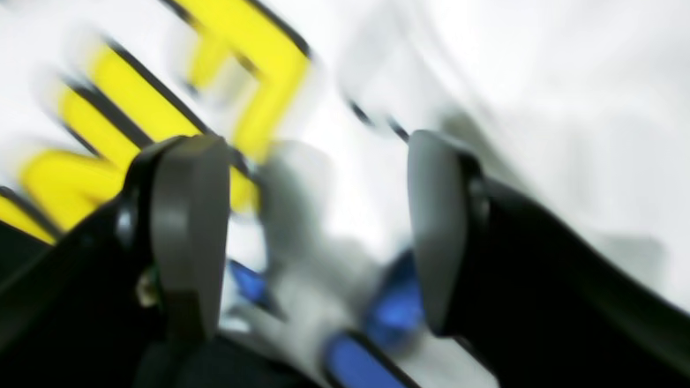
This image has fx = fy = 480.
Query: distance from camera to the t-shirt at (539, 79)?
A: 551 mm B: 93 mm C: 168 mm D: 304 mm
Result: C
Query: In this picture, how far from the camera is pixel (214, 97)?
A: 92 mm B: 180 mm
Result: B
Query: Compute the depth of pixel (686, 221) in camera coordinates.
A: 59 mm B: 98 mm C: 163 mm D: 35 mm
Result: C
Query: How far off is pixel (131, 65) from whoever took this picture?
A: 284 mm B: 440 mm C: 184 mm D: 681 mm
Result: C
Query: What depth does the camera see pixel (383, 335) at?
A: 169 mm B: 103 mm C: 62 mm
Result: A
